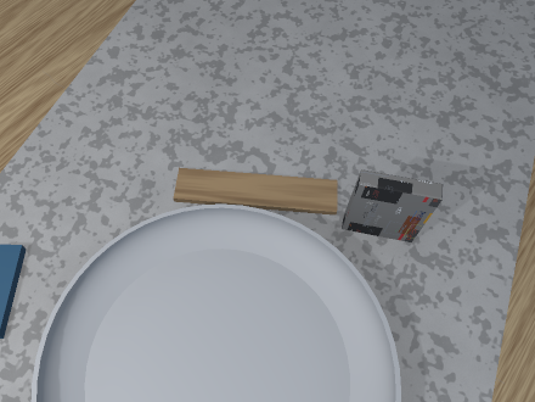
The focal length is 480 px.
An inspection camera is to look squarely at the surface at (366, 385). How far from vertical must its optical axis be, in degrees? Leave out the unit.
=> 26
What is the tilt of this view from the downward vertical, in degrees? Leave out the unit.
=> 30
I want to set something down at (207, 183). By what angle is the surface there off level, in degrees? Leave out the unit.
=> 0
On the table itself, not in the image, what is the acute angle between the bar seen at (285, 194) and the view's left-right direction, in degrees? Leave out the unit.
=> 4
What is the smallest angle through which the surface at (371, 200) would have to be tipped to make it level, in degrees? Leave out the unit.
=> 90
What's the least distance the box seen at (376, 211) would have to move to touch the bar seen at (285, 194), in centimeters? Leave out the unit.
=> 0.5
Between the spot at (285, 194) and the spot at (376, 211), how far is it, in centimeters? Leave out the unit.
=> 6.9
